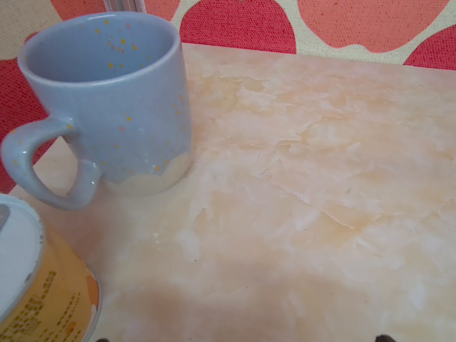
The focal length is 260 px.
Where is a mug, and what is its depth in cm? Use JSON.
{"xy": [101, 67], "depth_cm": 19.2}
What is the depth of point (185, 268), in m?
0.17
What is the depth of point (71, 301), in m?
0.13
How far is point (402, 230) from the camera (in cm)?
18.9
